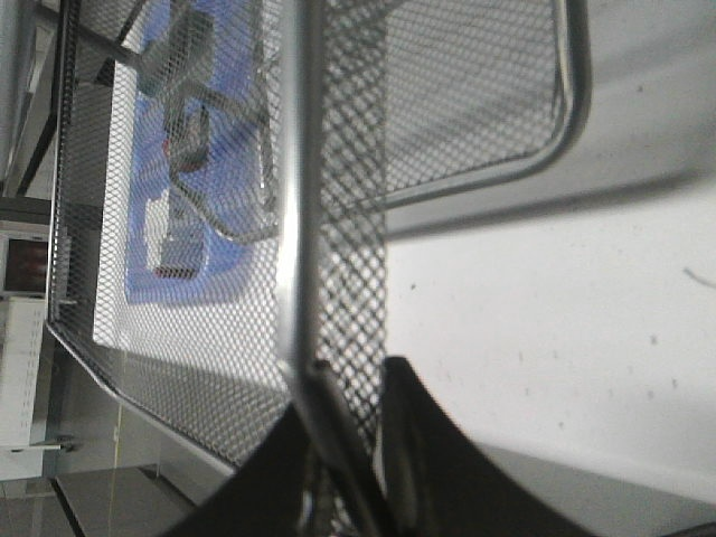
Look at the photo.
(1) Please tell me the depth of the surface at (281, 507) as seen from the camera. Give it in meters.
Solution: 0.066
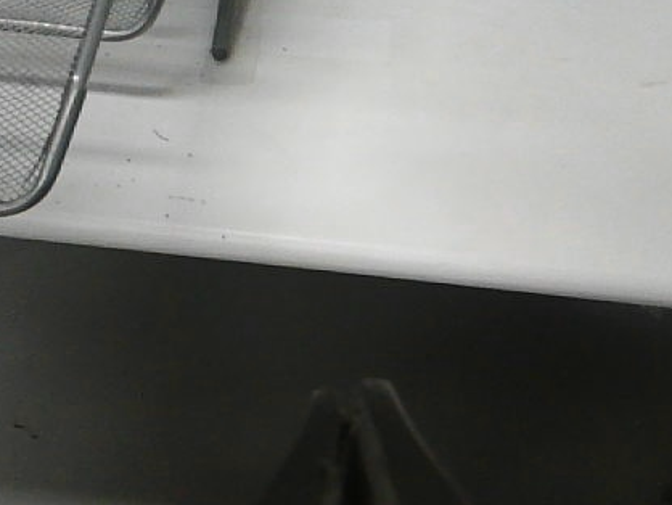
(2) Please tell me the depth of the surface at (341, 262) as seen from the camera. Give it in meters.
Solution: 0.405
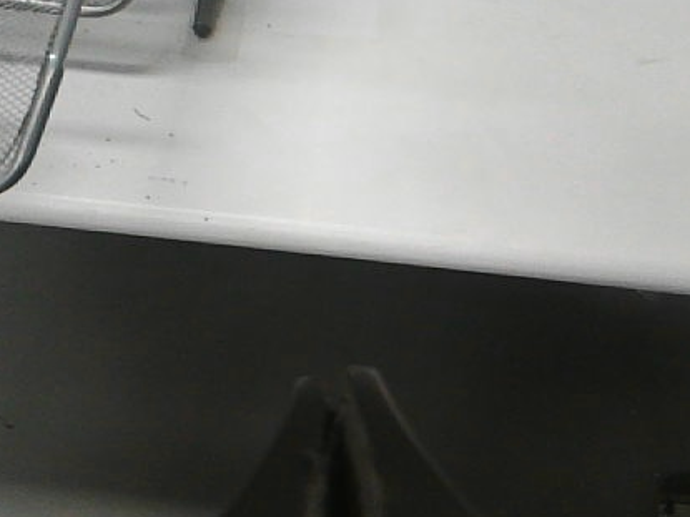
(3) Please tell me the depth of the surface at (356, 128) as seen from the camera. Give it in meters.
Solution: 0.426
